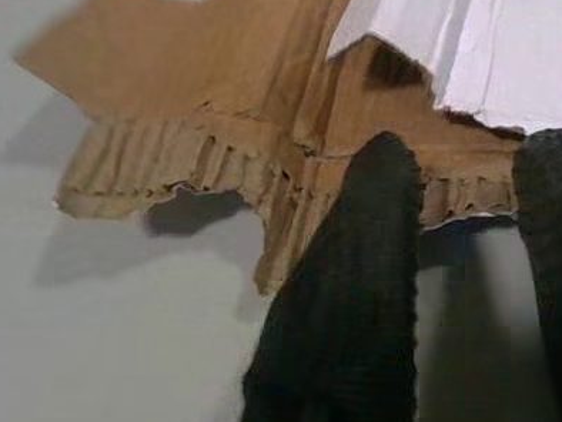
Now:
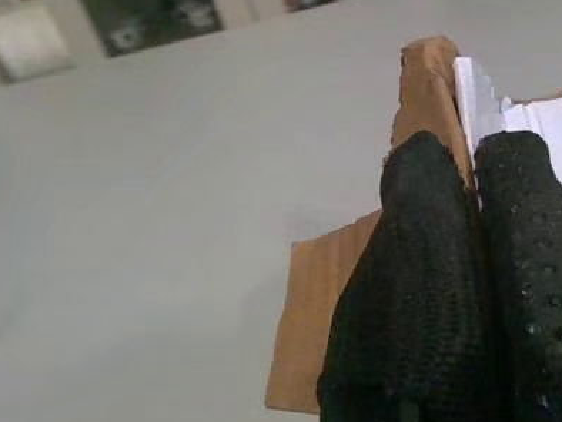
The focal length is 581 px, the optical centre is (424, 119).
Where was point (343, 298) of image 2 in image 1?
on the gripper
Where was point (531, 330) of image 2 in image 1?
on the gripper
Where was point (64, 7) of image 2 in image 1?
out of view
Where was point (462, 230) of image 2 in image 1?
on the gripper
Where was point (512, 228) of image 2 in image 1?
on the gripper
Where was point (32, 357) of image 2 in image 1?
out of view
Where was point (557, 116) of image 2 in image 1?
moved
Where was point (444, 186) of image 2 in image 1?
on the gripper
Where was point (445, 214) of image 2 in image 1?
on the gripper
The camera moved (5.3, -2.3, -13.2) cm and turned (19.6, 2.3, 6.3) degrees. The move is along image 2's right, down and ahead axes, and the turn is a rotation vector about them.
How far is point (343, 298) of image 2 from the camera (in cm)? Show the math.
Same point in image 1: it moves with the camera, so can't triangulate
Estimated depth ≈ 6.8 cm
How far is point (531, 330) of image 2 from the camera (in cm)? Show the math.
Same point in image 1: it moves with the camera, so can't triangulate
Estimated depth ≈ 5.9 cm
